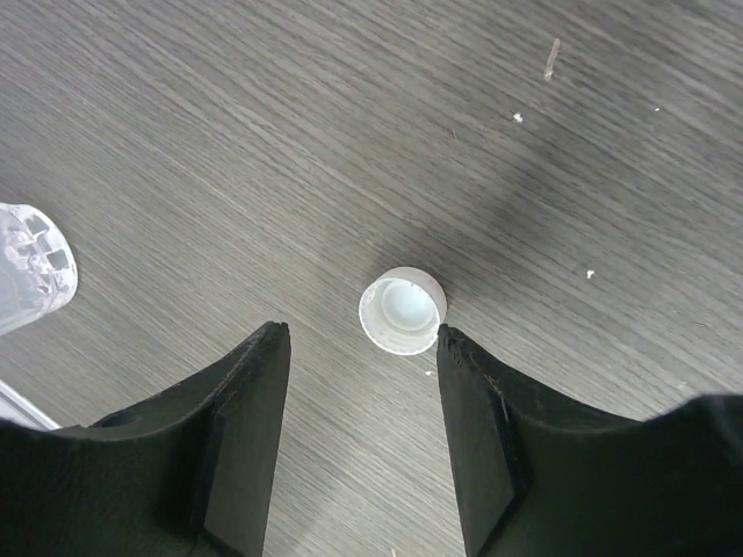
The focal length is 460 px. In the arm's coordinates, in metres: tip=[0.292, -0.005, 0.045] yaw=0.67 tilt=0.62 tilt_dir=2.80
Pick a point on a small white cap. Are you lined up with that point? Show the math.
Small white cap: pixel (403, 304)
Spot straight below the gripper: (385, 309)
Gap right in the picture ≈ 0.006 m
Gap up in the picture ≈ 0.001 m
Picture right, in the arm's axes = (cos(yaw), sin(yaw)) = (cos(0.67), sin(0.67)) = (0.784, 0.621)
Picture up, in the arm's axes = (-sin(yaw), cos(yaw)) = (-0.621, 0.784)
Move = gap right × picture right + gap up × picture up = 0.006 × (0.784, 0.621) + 0.001 × (-0.621, 0.784) = (0.004, 0.005) m
Target = tip + move = (0.292, -0.005) + (0.004, 0.005) = (0.296, 0.000) m
Length of the move = √(0.004² + 0.005²) = 0.006 m
Lined up (within 0.02 m)? 0.006 < 0.02, so yes
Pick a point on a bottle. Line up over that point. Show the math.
Bottle: pixel (37, 261)
Spot straight below the gripper: (385, 309)
Gap right in the picture ≈ -0.181 m
Gap up in the picture ≈ -0.002 m
Picture right, in the arm's axes = (cos(yaw), sin(yaw)) = (cos(0.67), sin(0.67)) = (0.784, 0.621)
Picture up, in the arm's axes = (-sin(yaw), cos(yaw)) = (-0.621, 0.784)
Move = gap right × picture right + gap up × picture up = -0.181 × (0.784, 0.621) + (-0.002) × (-0.621, 0.784) = (-0.141, -0.114) m
Target = tip + move = (0.292, -0.005) + (-0.141, -0.114) = (0.151, -0.119) m
Length of the move = √((-0.141)² + (-0.114)²) = 0.181 m
Lined up to begin with (within 0.02 m)? 0.181 ≥ 0.02, so no
